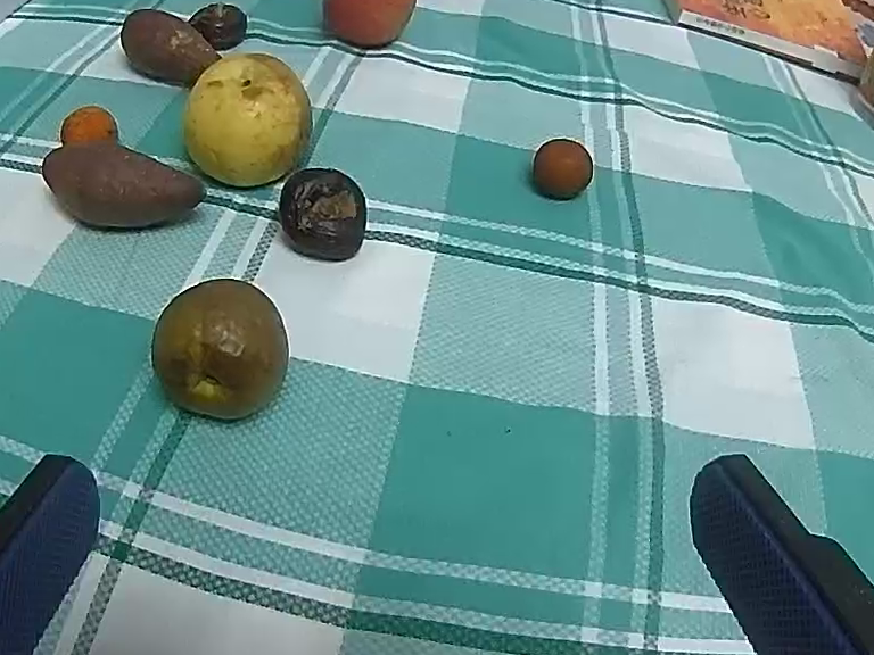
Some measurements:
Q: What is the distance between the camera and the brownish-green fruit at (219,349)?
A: Somewhere near 222mm.
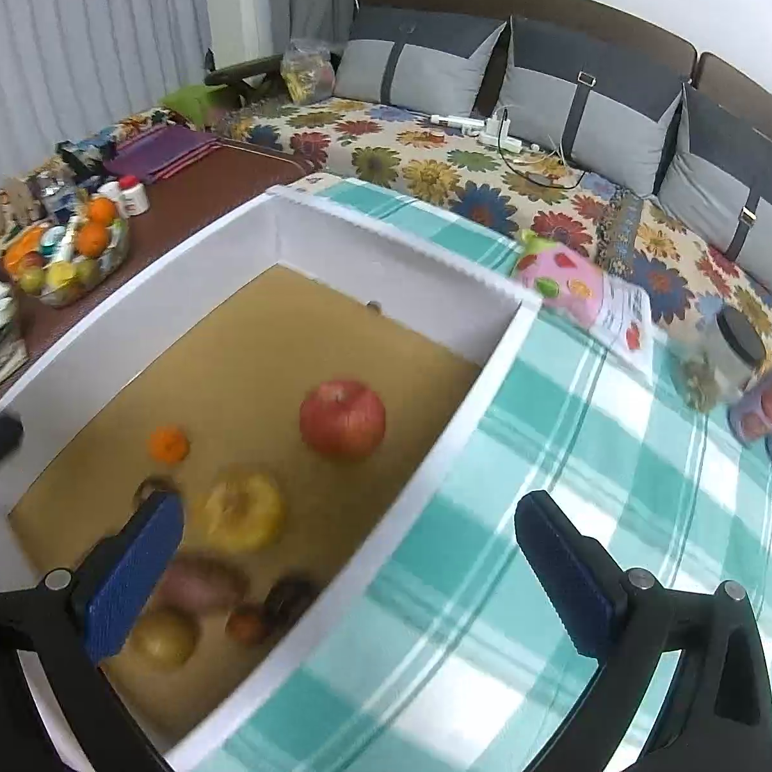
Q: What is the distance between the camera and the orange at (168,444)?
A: Somewhere near 316mm.
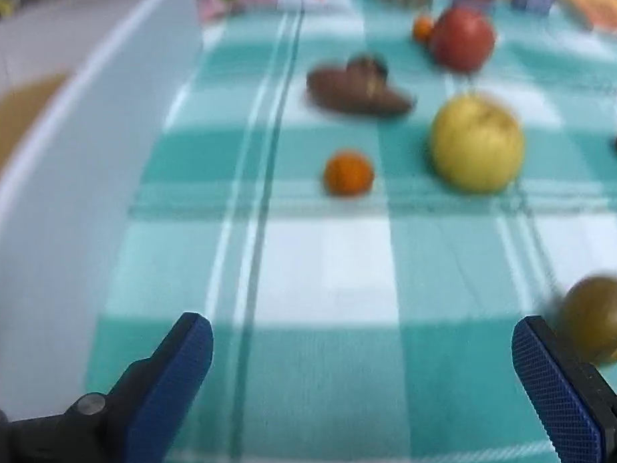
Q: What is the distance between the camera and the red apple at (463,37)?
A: Somewhere near 355mm.
